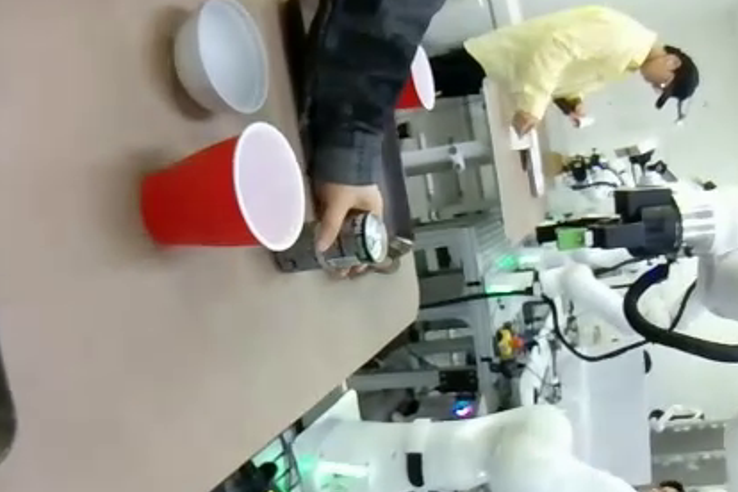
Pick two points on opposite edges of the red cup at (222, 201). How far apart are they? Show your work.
Real size: about 8.7 cm
Opposite edges: (222, 141), (222, 245)
Size in pixels = 245 - 141 = 104 px
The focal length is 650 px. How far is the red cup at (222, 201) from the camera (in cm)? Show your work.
Depth = focal length * real size / size in pixels = 650 * 8.7 / 104 = 54.4 cm
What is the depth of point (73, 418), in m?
0.47
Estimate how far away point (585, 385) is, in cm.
216.2
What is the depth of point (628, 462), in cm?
207.1
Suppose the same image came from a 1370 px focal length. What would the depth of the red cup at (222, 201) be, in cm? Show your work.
Depth = focal length * real size / size in pixels = 1370 * 8.7 / 104 = 114.6 cm
